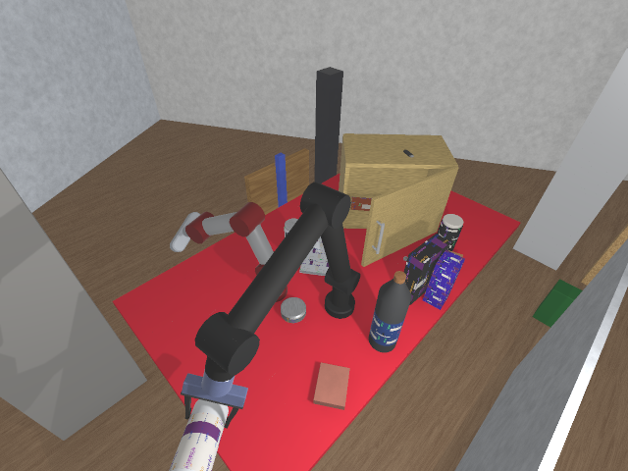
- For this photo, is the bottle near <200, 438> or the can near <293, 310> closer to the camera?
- the bottle
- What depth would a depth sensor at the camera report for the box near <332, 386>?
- approx. 95.4 centimeters
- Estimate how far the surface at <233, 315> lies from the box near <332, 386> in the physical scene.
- approx. 47.4 centimeters
